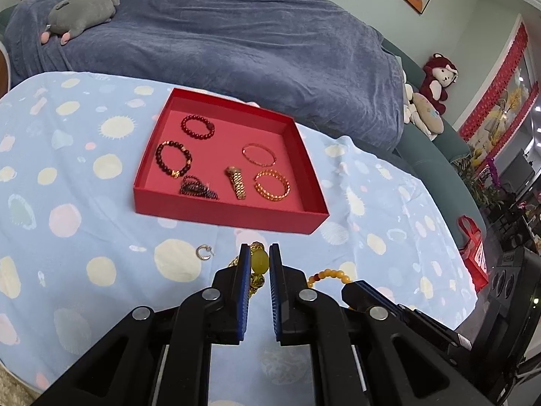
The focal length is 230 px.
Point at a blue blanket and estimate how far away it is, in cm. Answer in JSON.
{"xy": [243, 30], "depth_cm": 101.1}
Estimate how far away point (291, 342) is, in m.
0.066
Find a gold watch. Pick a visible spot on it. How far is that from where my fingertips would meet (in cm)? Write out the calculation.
Where the fingertips would meet: at (259, 250), depth: about 13.1 cm
Gold watch: at (235, 182), depth: about 32.7 cm
Forward = object depth - fingertip depth = 32.7 - 13.1 = 19.6 cm
Right of the fingertips: about -3.4 cm
Down from the fingertips: about -4.6 cm
Distance = sqrt(forward^2 + right^2 + down^2) = sqrt(19.6^2 + (-3.4)^2 + (-4.6)^2) = 20.4 cm
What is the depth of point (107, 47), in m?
0.644
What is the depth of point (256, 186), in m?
0.345
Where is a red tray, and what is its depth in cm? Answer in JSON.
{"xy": [221, 213], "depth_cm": 25.9}
